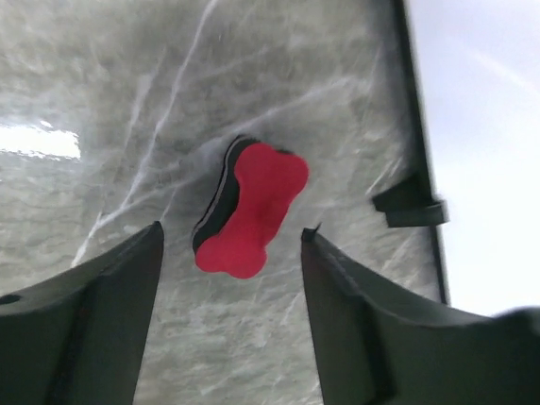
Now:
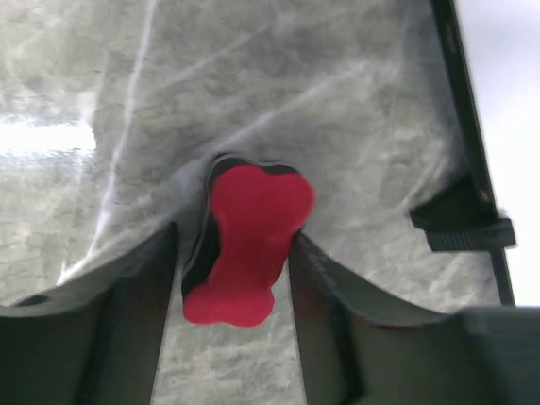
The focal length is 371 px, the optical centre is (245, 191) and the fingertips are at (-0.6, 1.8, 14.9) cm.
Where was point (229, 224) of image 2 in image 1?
[245, 188]
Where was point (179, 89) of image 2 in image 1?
[214, 81]
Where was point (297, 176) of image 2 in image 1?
[296, 154]
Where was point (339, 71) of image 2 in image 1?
[329, 82]
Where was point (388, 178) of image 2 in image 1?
[358, 169]
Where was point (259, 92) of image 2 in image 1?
[271, 90]
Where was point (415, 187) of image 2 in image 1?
[377, 179]
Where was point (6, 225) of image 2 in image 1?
[60, 174]
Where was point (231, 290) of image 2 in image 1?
[236, 241]
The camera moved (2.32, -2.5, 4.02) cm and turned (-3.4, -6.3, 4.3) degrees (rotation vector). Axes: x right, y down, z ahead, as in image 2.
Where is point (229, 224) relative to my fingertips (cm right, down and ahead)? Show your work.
Match in image 1: (245, 188)
Lens distortion: small
With the camera's turn undone = (245, 188) rotated by (3.4, 6.3, -4.3) degrees = (285, 164)
Parallax in y = 164 - 224 = -60 px
Pixels from centre = 164 - 191 = -27 px
Depth = (focal length · move down - pixels from centre · move ahead) / parallax = (371 · (-2.5) - (-27) · 4.02) / (-60) = (-927.5 - (-108.54)) / (-60) = -818.96 / (-60) = 13.6 cm
Right of the camera = (x - centre x) · depth / focal length = (229 - 245) · 13.6 / 371 = -0.6 cm
Down from the camera = (y - centre y) · depth / focal length = (224 - 191) · 13.6 / 371 = 1.2 cm
From the fingertips = (right, down, depth) - fingertips = (-0.6, 1.2, 13.6) - (-0.6, 1.8, 14.9) = (0.0, -0.6, -1.3) cm
Is that point where the fingertips would close? maybe
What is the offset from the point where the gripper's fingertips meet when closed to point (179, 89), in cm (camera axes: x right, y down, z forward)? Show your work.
Match in image 1: (214, 81)
Lens distortion: small
With the camera's turn undone = (214, 81) rotated by (3.4, 6.3, -4.3) degrees = (246, 58)
Parallax in x = 246 - 179 = 67 px
Pixels from centre = 246 - 245 = 1 px
Depth = (focal length · move right - pixels from centre · move ahead) / parallax = (371 · 2.32 - 1 · 4.02) / 67 = (860.72 - 4.02) / 67 = 856.7 / 67 = 12.8 cm
Right of the camera = (x - centre x) · depth / focal length = (179 - 245) · 12.8 / 371 = -2.3 cm
Down from the camera = (y - centre y) · depth / focal length = (89 - 191) · 12.8 / 371 = -3.5 cm
From the fingertips = (right, down, depth) - fingertips = (-2.3, -3.5, 12.8) - (-0.6, 1.8, 14.9) = (-1.7, -5.3, -2.1) cm
Is that point where the fingertips would close? no
